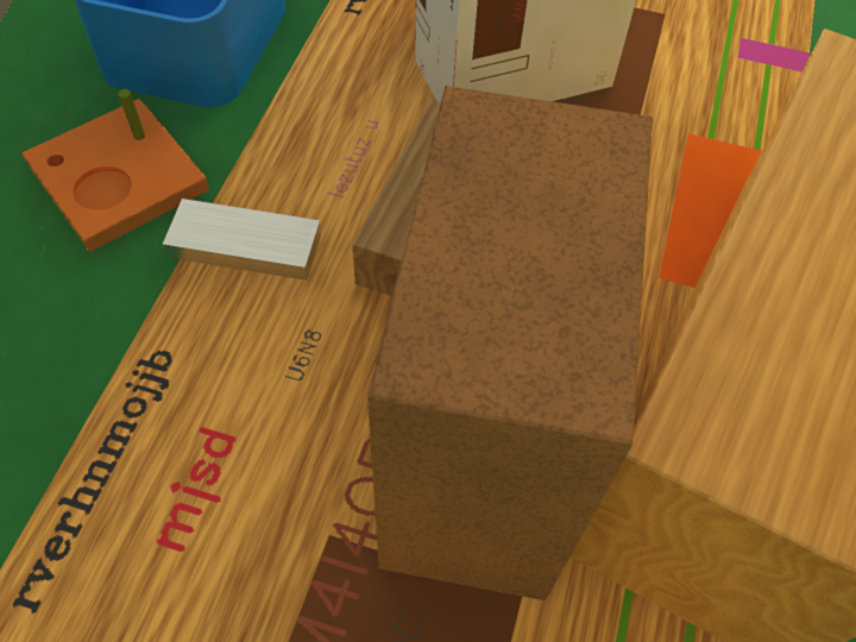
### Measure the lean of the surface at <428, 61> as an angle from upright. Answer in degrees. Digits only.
0

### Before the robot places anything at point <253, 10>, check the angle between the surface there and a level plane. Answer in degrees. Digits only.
90

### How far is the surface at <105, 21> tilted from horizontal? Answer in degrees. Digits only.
90

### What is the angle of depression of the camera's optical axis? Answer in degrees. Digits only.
58

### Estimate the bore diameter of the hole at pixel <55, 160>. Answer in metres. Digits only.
0.008

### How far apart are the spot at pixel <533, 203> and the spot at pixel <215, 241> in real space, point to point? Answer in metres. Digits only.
0.201

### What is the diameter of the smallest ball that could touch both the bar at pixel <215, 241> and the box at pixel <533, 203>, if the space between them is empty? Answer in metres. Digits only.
0.063

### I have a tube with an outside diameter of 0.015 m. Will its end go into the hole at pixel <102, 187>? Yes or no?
yes

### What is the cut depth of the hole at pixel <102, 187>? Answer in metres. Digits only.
0.003

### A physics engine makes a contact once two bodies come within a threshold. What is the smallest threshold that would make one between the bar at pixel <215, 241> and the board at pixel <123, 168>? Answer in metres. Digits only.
0.007

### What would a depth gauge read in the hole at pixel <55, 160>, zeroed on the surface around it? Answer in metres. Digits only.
0.007

